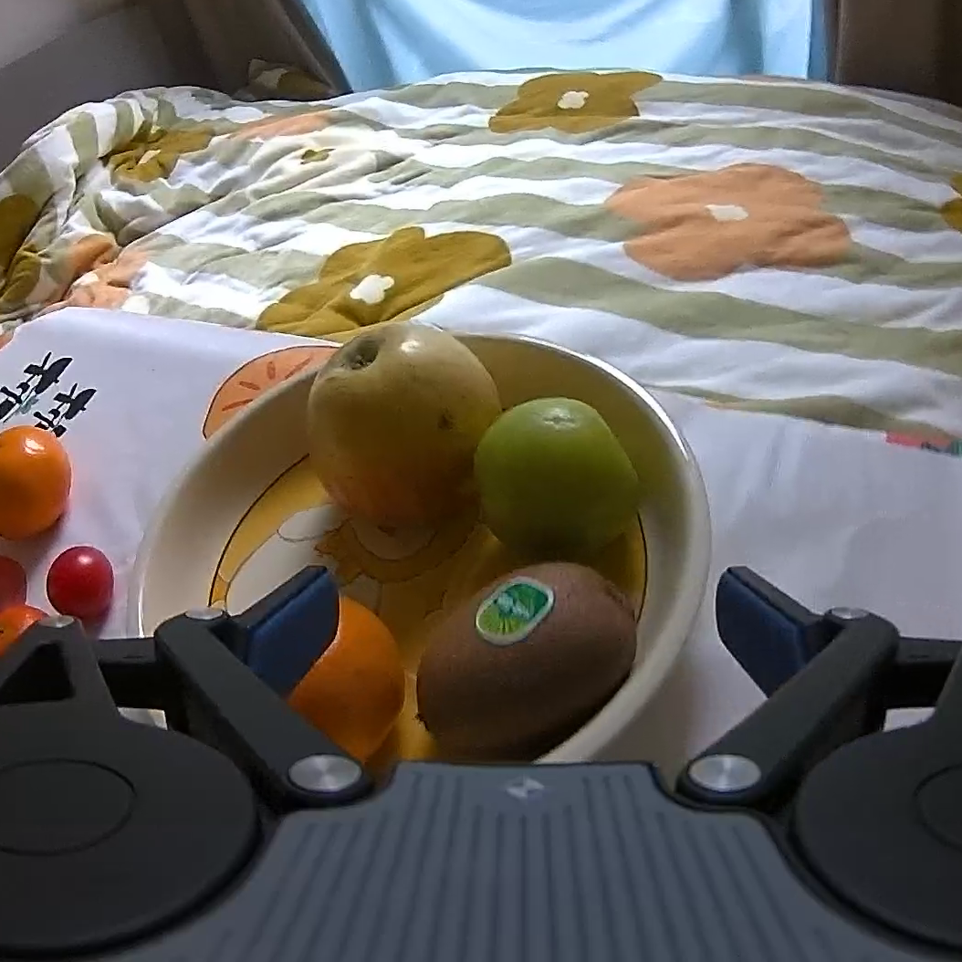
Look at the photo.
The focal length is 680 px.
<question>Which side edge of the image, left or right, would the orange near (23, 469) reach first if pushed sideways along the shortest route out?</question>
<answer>left</answer>
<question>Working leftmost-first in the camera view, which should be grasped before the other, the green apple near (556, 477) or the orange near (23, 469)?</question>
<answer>the orange</answer>
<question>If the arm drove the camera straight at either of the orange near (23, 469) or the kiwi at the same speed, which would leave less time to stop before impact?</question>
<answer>the kiwi</answer>
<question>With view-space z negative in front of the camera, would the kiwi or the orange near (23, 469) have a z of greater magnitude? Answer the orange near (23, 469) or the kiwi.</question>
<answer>the orange</answer>
